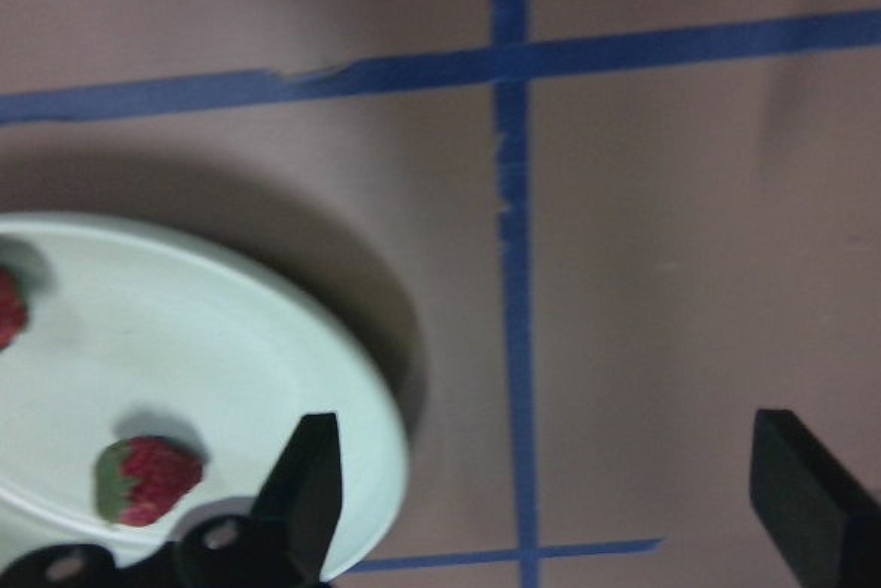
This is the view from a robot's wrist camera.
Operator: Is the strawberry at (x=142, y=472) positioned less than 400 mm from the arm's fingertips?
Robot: Yes
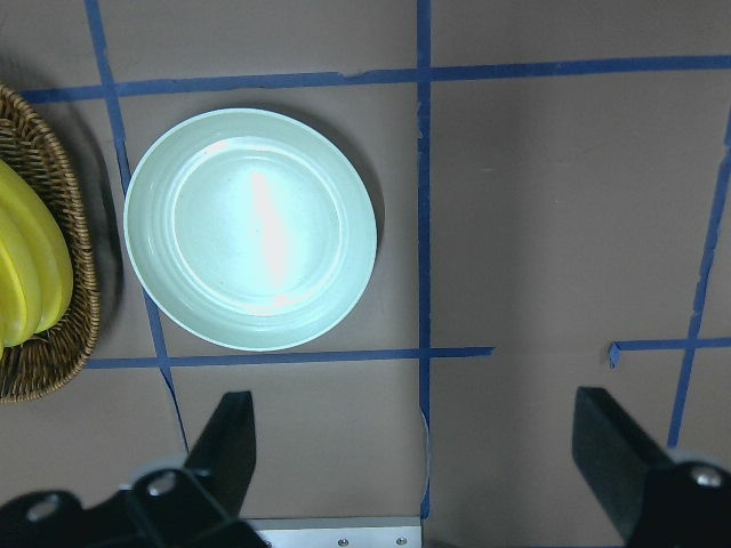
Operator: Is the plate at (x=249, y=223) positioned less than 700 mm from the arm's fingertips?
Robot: Yes
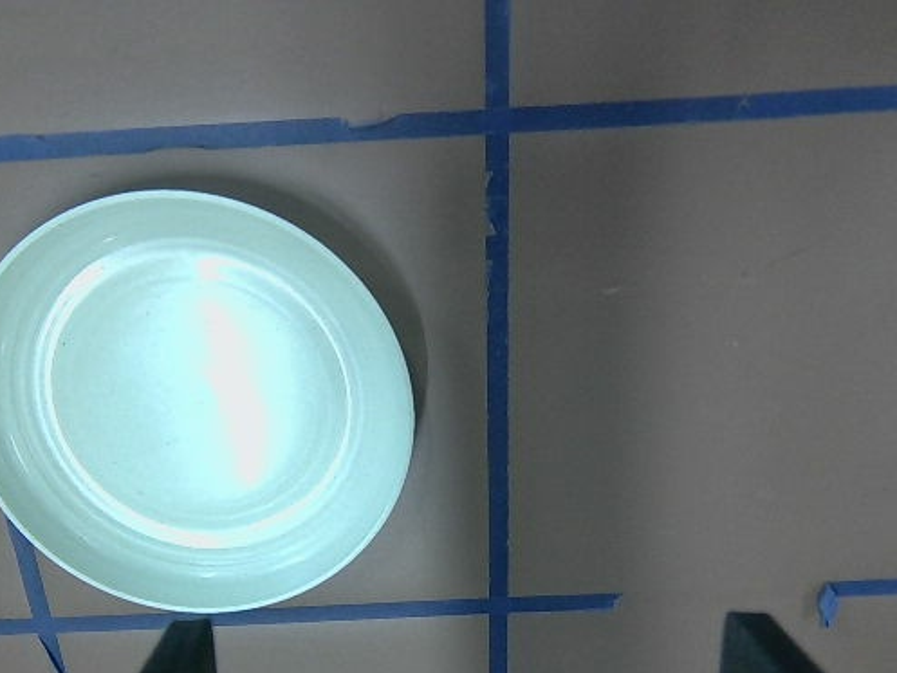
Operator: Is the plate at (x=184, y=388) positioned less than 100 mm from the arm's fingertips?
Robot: No
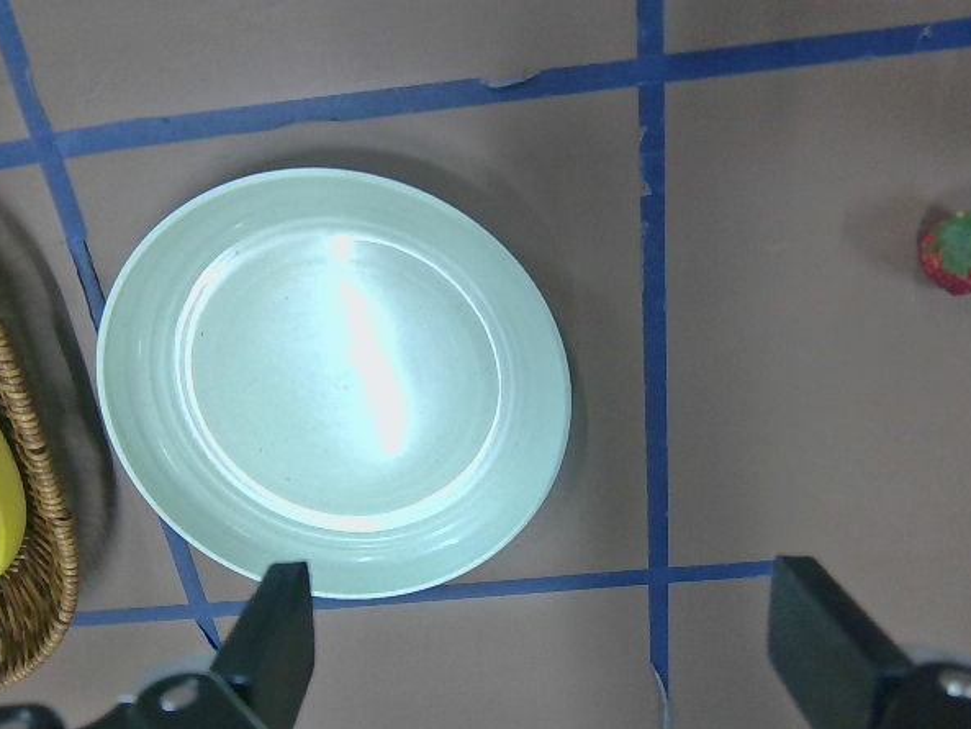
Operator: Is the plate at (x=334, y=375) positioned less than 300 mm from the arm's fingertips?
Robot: Yes
